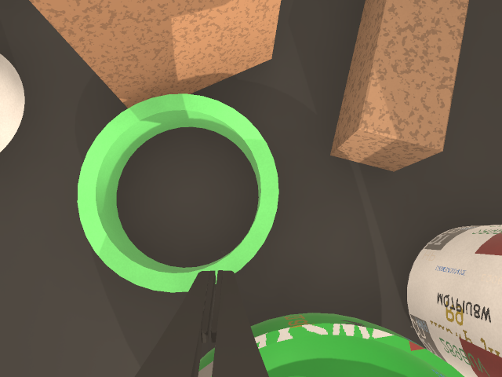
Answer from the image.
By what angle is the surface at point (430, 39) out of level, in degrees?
0°
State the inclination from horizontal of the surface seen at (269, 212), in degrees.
0°
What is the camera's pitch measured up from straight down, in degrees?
8°
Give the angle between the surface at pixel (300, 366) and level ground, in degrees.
34°
